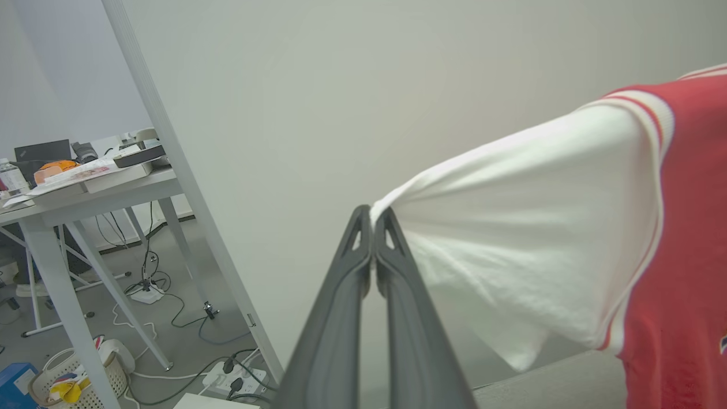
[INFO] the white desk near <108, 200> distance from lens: 19.8 inches.
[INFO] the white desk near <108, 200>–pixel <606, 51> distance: 34.8 inches.
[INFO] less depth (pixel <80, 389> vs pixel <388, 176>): Pixel <388, 176>.
